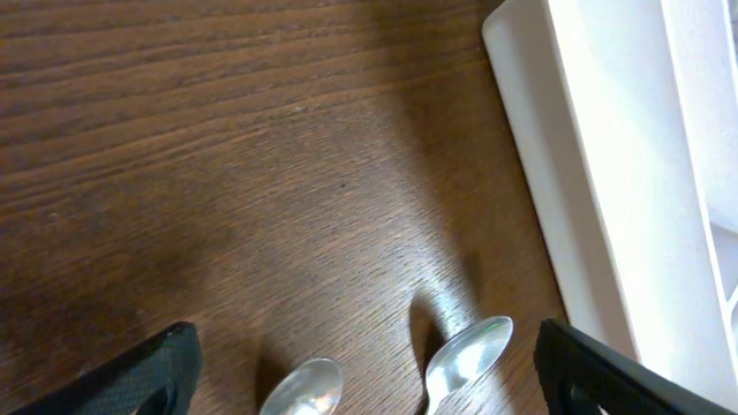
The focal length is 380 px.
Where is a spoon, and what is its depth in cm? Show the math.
Location: (465, 357)
Edges: (426, 389), (511, 321)
Size in pixels = sqrt((511 - 426)**2 + (389 - 321)**2) = 109 px
True size ~ 4.4 cm
Distance from the camera = focal length * true size / size in pixels = 380 * 4.4 / 109 = 15.3 cm
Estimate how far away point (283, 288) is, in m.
0.124
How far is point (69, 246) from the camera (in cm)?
9.5
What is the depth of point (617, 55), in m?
0.185
